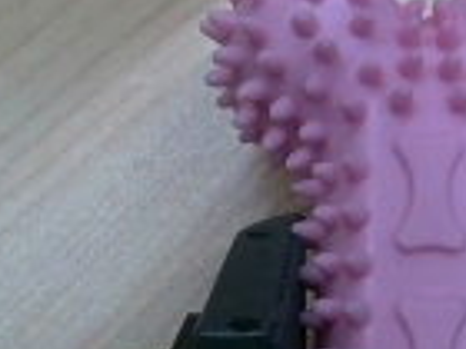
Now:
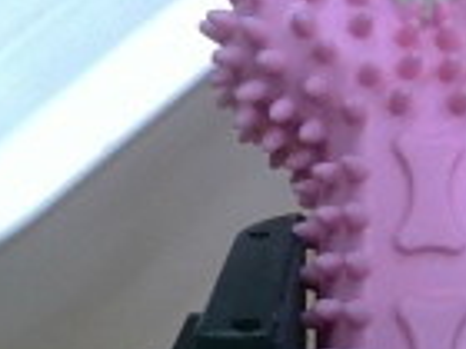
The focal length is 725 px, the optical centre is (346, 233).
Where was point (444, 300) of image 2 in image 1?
moved
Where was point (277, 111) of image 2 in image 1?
moved
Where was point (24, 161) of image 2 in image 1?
out of view
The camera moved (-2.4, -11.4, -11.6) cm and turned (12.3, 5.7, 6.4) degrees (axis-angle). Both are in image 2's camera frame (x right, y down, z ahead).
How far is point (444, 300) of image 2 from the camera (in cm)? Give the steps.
Match in image 1: it moved, so can't triangulate
Depth ≈ 8.2 cm
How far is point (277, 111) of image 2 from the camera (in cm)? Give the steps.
Match in image 1: it moved, so can't triangulate
Depth ≈ 9.0 cm
